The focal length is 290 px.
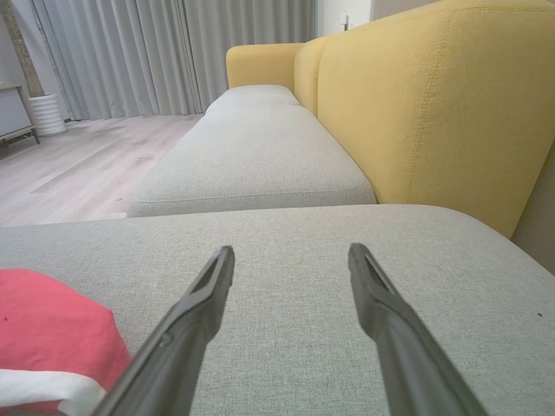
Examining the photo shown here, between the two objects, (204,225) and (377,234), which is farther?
(204,225)

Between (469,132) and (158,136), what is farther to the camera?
(158,136)

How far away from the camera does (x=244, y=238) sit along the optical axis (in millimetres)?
363

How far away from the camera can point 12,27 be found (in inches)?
103.83

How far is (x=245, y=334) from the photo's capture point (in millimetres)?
231

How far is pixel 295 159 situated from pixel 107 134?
9.017 ft

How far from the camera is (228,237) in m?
0.368

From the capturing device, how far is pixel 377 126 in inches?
26.79

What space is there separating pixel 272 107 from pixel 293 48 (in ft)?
4.929

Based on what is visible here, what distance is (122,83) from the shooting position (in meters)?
3.491

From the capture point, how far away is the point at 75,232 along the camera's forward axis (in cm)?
40.9

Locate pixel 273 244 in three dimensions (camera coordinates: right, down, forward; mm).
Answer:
(-5, 45, 350)

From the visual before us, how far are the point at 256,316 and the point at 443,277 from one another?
0.201 meters

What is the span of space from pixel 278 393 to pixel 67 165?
236.4 cm

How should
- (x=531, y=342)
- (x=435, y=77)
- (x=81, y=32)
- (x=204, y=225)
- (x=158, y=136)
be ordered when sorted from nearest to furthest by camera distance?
1. (x=531, y=342)
2. (x=204, y=225)
3. (x=435, y=77)
4. (x=158, y=136)
5. (x=81, y=32)

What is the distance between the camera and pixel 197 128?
1.105 m

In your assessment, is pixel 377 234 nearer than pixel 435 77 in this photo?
Yes

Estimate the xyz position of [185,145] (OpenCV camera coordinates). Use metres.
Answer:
(-0.277, -0.189, 0.889)

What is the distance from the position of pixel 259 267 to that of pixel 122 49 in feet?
12.962

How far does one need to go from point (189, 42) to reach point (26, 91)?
166.3 centimetres

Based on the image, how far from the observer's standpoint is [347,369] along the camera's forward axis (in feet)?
0.661

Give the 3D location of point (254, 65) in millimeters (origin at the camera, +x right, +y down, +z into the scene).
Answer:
(-206, -1260, 2627)

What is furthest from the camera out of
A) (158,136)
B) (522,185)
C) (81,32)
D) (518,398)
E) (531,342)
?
(81,32)
